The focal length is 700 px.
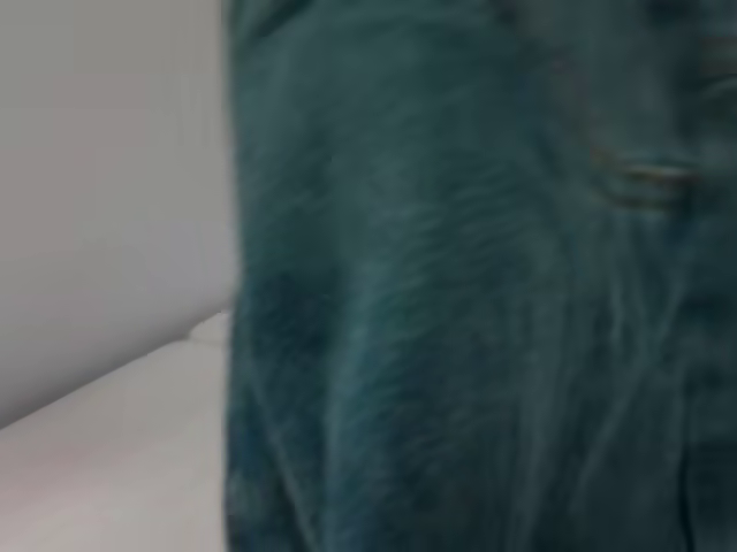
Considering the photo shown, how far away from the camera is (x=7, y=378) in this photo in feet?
1.904

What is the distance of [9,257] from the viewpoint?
0.570m

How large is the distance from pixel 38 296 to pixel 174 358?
131mm

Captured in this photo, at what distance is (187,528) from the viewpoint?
390 mm

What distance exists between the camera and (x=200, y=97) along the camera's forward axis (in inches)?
26.97

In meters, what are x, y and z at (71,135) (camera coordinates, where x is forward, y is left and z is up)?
(0.600, 0.259, 0.122)

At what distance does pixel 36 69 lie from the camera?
1.888ft

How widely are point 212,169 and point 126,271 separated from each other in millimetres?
135

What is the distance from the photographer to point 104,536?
15.98 inches

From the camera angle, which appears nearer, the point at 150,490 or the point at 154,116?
the point at 150,490

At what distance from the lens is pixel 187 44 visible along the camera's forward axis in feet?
2.195

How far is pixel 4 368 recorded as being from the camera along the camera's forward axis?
0.577 metres

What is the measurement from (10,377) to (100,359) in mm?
76

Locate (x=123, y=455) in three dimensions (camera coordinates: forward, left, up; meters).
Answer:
(0.495, 0.178, -0.126)

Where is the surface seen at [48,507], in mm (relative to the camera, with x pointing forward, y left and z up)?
(452, 210, -148)

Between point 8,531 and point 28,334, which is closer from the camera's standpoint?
point 8,531

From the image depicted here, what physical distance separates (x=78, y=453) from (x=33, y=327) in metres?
0.134

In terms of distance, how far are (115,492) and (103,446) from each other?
7.7 centimetres

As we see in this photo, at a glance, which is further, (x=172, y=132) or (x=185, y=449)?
(x=172, y=132)

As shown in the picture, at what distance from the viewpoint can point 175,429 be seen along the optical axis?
51.6cm

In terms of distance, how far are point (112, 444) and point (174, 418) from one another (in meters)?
0.047
